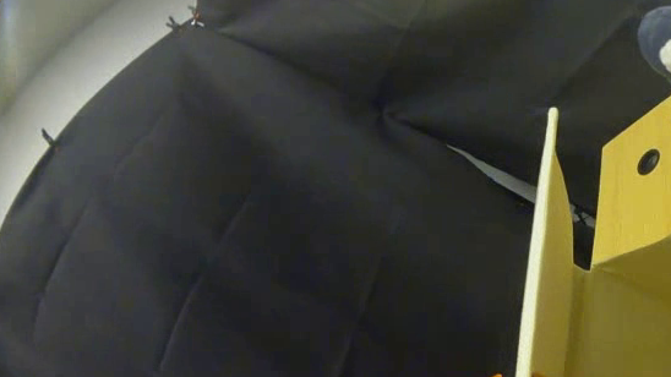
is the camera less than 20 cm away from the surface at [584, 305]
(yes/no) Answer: No
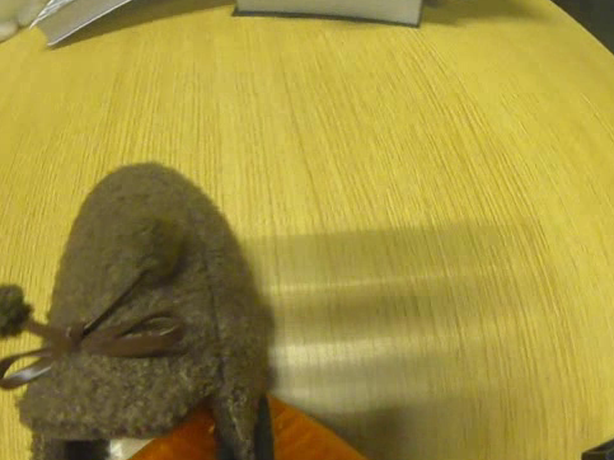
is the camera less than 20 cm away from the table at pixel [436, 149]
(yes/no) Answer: No
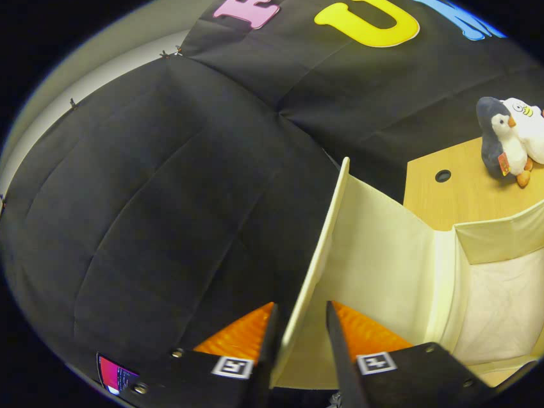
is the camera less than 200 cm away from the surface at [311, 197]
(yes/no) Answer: Yes
